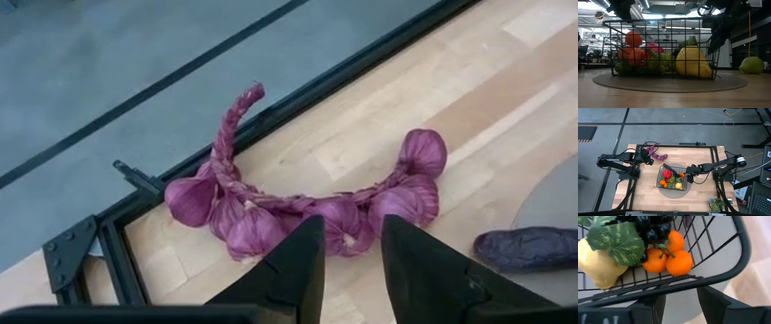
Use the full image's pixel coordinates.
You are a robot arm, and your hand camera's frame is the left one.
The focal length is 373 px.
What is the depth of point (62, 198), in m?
1.660
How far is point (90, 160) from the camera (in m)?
1.737
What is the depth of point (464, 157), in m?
0.383
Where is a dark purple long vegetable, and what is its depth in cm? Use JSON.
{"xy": [570, 247], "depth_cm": 29.7}
